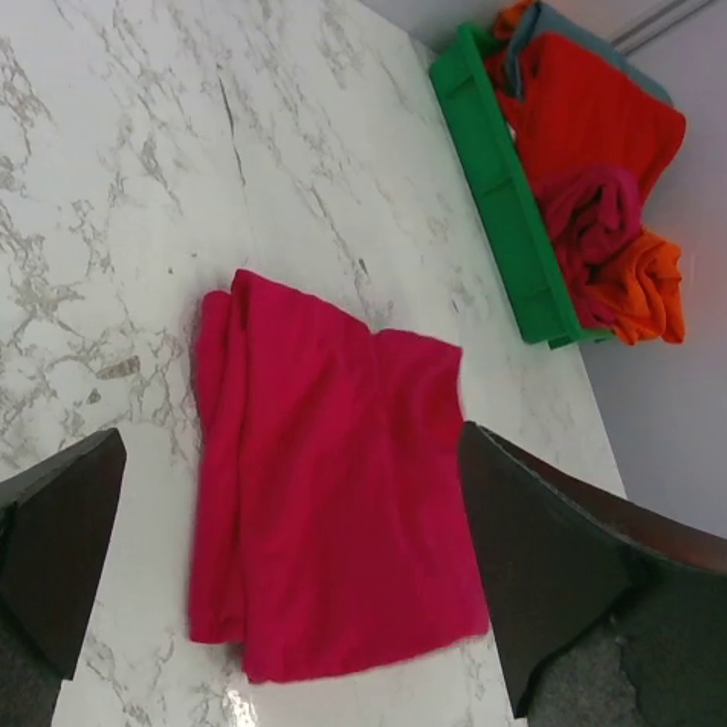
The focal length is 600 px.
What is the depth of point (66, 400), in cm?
27.7
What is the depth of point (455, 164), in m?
0.659
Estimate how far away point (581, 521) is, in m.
0.088
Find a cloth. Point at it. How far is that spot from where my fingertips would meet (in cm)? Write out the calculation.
Where the fingertips would meet: at (287, 443), depth ~ 14.9 cm
Cloth: at (335, 561), depth ~ 32.3 cm
Forward = object depth - fingertip depth = 32.3 - 14.9 = 17.4 cm
Right of the fingertips ~ 2.4 cm
Down from the fingertips ~ 8.5 cm
Total distance = sqrt(forward**2 + right**2 + down**2) = sqrt(17.4**2 + 2.4**2 + 8.5**2) = 19.5 cm
